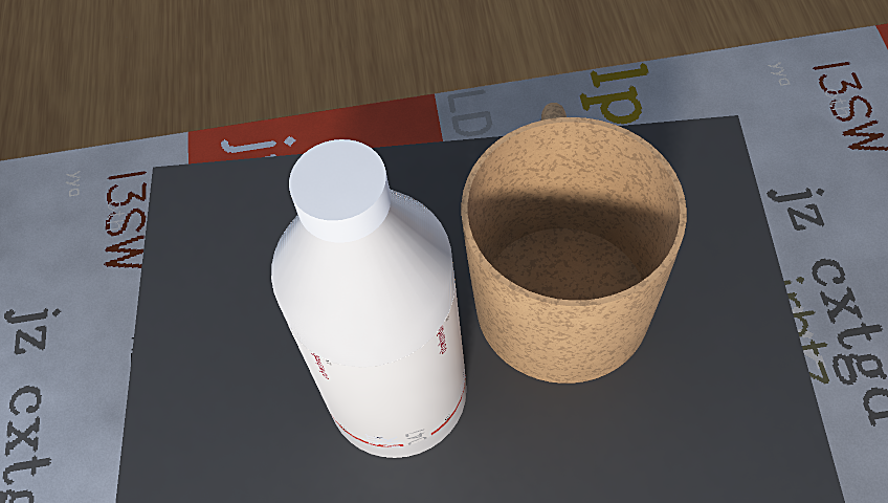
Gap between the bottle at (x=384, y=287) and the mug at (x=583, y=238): 1.3 cm
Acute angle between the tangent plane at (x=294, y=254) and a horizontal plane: 61 deg
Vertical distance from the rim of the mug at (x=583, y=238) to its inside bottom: 8.3 cm
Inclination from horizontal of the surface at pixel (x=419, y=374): 90 deg
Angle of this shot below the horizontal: 60 deg
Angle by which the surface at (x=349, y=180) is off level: 0 deg
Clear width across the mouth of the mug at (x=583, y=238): 8.6 cm
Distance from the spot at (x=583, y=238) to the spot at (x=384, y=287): 18.5 cm
